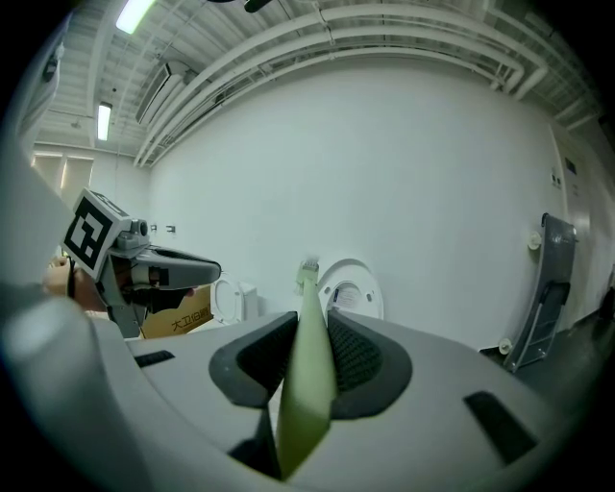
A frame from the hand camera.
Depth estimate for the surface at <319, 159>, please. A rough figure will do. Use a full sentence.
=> Along the camera's viewing axis, the surface at <319, 159> is 36 in out.
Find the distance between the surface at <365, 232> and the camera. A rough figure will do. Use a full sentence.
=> The z-distance from the camera to the surface at <365, 232> is 33 in.
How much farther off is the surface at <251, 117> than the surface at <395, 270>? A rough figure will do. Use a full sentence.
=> The front-to-back separation from the surface at <395, 270> back to the surface at <251, 117> is 15 in.
